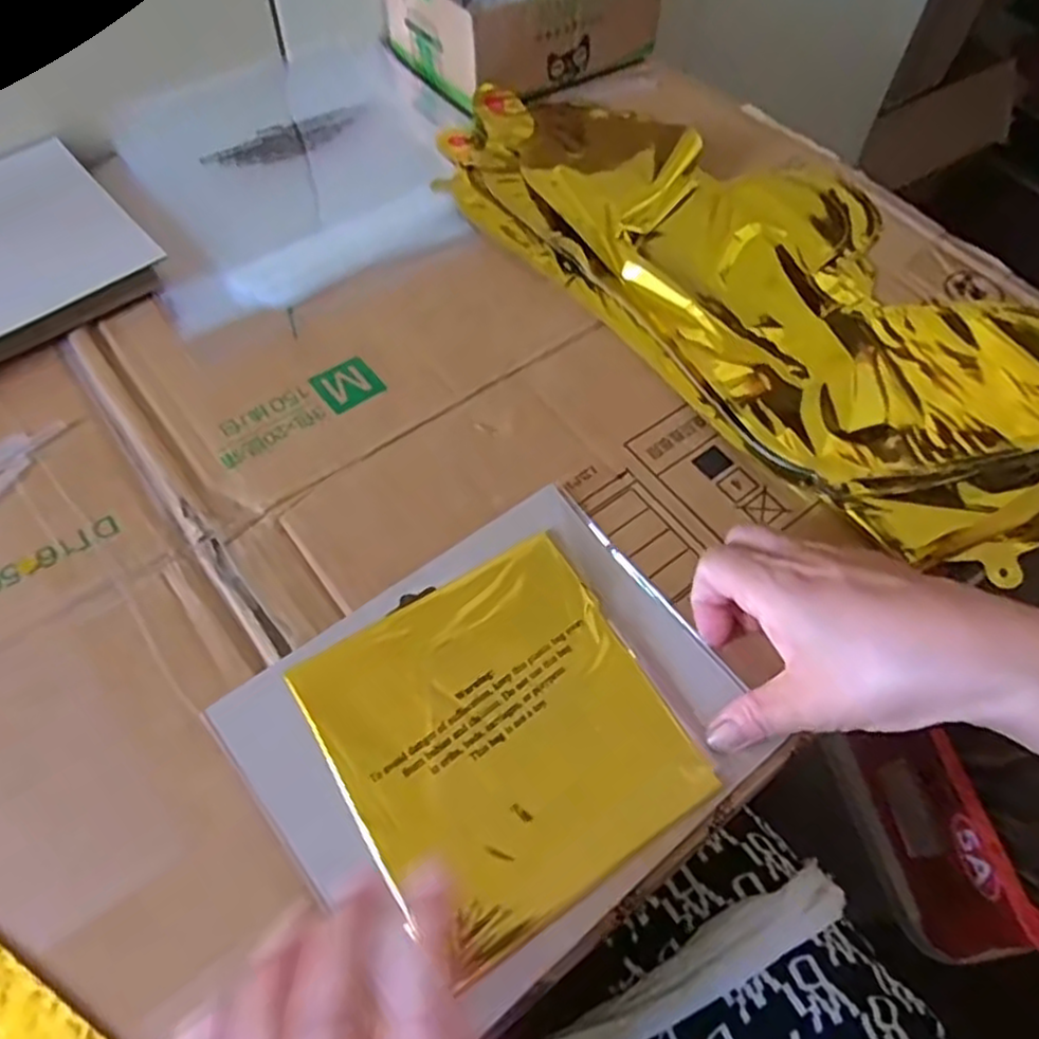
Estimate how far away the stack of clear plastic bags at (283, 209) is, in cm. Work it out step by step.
Endpoints: (148, 230), (453, 107)
Actual size ≈ 23.2 cm
Size in pixels = sqrt((453 - 148)^2 + (230 - 107)^2) = 329 px
Focal length ≈ 770 px
Depth = focal length * actual size / size in pixels = 770 * 23.2 / 329 = 54.3 cm
